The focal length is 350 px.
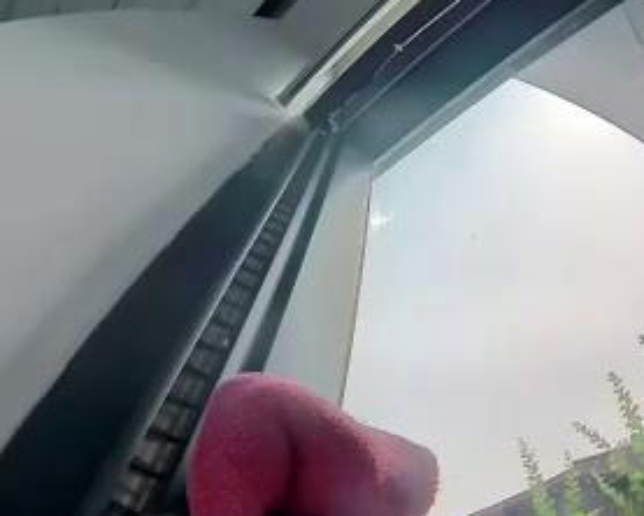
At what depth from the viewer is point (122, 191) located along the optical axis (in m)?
0.202

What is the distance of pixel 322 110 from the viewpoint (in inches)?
18.36

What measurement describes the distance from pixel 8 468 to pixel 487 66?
0.542m

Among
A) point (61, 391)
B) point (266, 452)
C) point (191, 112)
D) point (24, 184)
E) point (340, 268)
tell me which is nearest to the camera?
point (266, 452)

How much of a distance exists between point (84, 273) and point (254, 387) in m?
0.120

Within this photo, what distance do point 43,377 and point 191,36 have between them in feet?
1.606

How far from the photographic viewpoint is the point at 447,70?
0.406 metres

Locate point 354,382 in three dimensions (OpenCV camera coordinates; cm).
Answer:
(2.1, 7.0, 19.5)

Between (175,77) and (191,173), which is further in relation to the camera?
(175,77)

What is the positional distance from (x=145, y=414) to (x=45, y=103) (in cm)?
22.8

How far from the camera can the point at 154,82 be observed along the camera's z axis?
1.002 feet

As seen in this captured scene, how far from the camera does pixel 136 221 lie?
196 millimetres

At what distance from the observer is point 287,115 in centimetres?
49.7

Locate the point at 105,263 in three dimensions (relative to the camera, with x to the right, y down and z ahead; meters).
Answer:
(-0.113, -0.002, 0.164)

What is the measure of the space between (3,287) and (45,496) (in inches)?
3.75

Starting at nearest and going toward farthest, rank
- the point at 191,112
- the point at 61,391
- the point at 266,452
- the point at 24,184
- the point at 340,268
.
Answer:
the point at 266,452
the point at 61,391
the point at 24,184
the point at 340,268
the point at 191,112

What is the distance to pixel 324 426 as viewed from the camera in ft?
0.299

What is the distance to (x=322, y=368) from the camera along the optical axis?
0.584 ft

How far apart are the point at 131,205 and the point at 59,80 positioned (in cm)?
13.0

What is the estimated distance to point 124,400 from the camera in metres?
0.117

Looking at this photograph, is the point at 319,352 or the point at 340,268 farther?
the point at 340,268

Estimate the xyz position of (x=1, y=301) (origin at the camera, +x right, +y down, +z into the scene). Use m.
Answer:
(-0.137, 0.011, 0.112)
